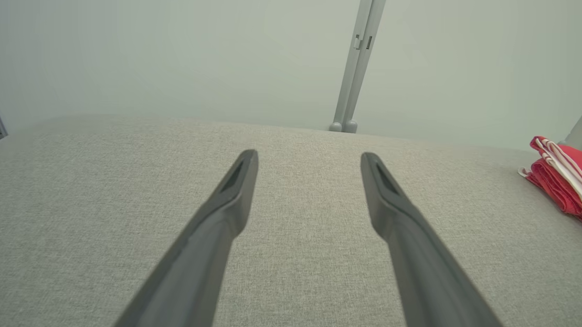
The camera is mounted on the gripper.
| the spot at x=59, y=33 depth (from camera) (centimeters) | 56.7 |
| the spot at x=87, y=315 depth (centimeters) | 18.3 |
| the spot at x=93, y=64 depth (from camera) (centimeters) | 61.6 |
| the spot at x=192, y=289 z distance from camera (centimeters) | 6.1 |
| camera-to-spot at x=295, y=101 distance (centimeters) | 72.4 |
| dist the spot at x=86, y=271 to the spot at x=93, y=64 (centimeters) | 61.6 |
